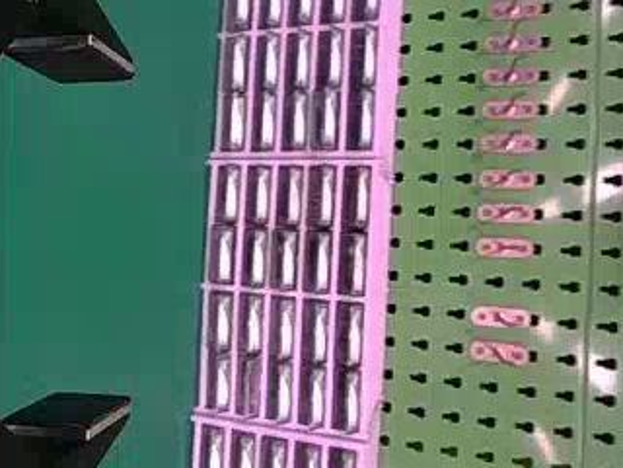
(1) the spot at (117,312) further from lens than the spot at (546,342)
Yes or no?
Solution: no
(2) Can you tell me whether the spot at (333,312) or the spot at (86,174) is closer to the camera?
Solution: spot at (86,174)
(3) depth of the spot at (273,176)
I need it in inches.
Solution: 21
